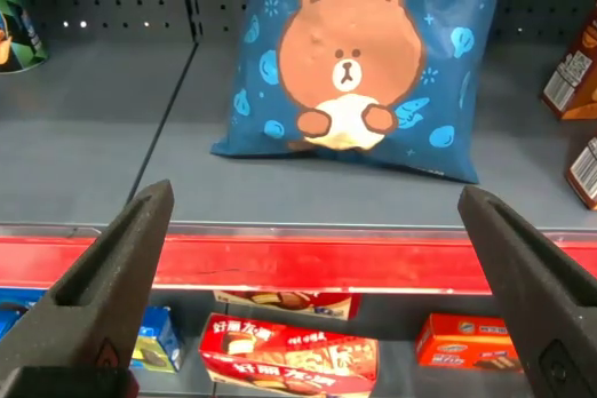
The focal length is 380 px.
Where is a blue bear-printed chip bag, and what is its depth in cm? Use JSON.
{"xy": [356, 86], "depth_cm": 23.9}
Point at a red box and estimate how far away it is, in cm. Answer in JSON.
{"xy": [285, 359], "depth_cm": 52.6}
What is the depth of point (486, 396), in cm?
60.8
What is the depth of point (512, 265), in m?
0.093
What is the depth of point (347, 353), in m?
0.525
